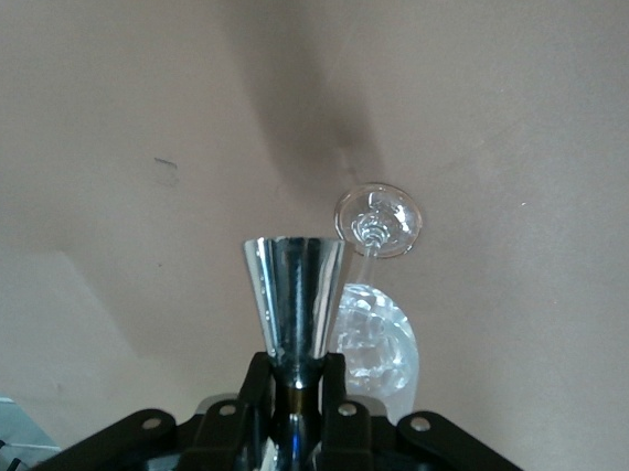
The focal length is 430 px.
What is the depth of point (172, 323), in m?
0.477
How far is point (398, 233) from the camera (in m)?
0.341
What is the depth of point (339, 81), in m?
0.288
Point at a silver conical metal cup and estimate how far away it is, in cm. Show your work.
Position in the image: (297, 273)
Endpoints: (297, 237), (297, 387)
Apparent size = 387 − 237 = 150 px
Physical size ≈ 5.0 cm
Depth = focal length × physical size ÷ apparent size = 430 × 5.0 ÷ 150 = 14.3 cm
